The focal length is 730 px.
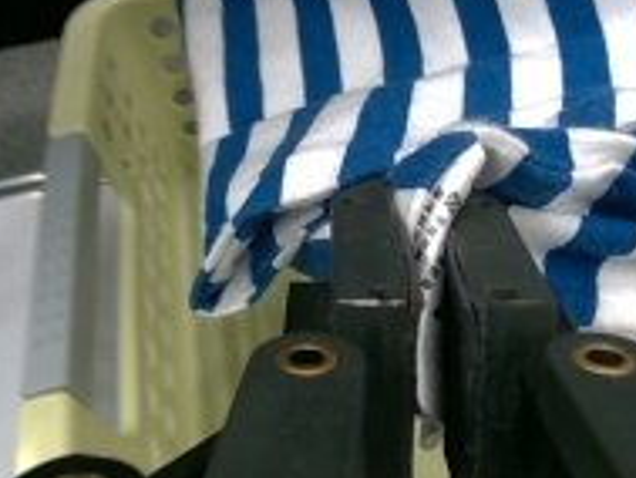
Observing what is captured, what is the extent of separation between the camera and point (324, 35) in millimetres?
149

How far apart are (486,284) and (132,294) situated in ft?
0.51

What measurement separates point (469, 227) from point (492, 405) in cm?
2.5

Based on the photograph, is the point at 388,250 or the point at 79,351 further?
the point at 79,351

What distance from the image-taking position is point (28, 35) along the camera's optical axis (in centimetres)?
133.2

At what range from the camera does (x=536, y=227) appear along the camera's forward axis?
0.11 metres

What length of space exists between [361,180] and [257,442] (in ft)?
0.20

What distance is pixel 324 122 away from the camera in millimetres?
131

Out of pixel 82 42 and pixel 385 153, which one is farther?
pixel 82 42

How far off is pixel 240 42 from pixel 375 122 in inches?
2.04

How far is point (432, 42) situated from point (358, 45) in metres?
0.02

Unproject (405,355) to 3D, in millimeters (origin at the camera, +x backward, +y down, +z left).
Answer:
(-78, 12, -9)

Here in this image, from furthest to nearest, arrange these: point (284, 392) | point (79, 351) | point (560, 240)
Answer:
point (79, 351) → point (560, 240) → point (284, 392)

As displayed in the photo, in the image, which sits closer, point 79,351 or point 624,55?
point 624,55

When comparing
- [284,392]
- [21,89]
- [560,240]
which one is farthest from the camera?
[21,89]

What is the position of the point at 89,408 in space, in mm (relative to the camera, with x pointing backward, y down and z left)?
(-165, 37, 50)

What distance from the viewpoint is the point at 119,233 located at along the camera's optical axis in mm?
224

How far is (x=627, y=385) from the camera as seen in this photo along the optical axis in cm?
6.6

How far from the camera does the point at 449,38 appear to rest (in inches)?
5.30

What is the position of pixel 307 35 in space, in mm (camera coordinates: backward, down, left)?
(-151, -43, 2)

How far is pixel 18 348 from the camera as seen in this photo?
0.867 ft

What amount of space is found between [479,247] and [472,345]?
0.01 meters

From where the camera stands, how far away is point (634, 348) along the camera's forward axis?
71mm
